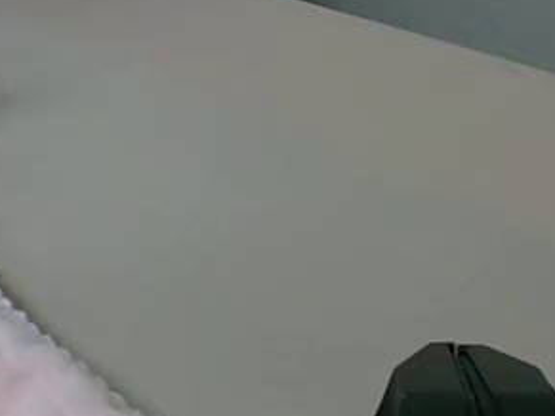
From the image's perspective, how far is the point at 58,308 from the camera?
28.2 centimetres

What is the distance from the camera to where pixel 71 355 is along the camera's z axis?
258mm

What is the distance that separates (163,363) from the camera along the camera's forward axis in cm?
25.3

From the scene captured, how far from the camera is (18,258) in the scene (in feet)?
1.018

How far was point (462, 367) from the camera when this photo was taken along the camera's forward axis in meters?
0.078

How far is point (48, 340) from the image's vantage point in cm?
26.3

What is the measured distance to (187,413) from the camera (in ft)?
0.764
